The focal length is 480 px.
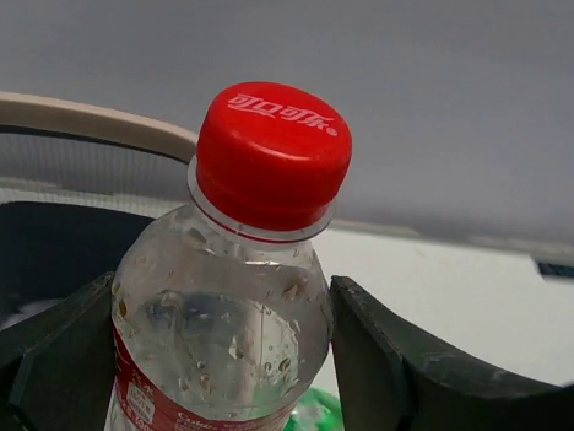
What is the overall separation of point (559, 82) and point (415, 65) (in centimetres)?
16.3

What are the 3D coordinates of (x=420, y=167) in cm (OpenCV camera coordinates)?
(17.3, -6.2, 64.9)

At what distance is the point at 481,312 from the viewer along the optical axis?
72.2cm

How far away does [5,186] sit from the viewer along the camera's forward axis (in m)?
0.36

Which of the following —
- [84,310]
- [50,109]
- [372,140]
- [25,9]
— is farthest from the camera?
[372,140]

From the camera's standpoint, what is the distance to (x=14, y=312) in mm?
471

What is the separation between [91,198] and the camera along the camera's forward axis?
1.287ft

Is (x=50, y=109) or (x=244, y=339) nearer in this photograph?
(x=244, y=339)

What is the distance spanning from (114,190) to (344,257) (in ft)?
1.28

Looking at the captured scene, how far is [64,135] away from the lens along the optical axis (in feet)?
1.08

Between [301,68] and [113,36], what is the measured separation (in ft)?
0.61

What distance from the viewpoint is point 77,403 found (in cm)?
10.2

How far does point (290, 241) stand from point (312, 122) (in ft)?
0.09

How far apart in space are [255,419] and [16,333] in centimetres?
6.7

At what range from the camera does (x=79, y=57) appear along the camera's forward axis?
18.45 inches

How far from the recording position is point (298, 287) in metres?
0.13

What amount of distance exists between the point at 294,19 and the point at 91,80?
0.22 meters

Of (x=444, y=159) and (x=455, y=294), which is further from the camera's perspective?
(x=455, y=294)

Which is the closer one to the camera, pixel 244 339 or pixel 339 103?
pixel 244 339

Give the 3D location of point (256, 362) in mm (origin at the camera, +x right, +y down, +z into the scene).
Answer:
(-8, 38, 122)

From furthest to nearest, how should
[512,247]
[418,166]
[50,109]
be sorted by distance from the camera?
[512,247]
[418,166]
[50,109]

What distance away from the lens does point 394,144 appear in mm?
607

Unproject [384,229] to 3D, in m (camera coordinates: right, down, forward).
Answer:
(0.149, 0.021, 0.756)
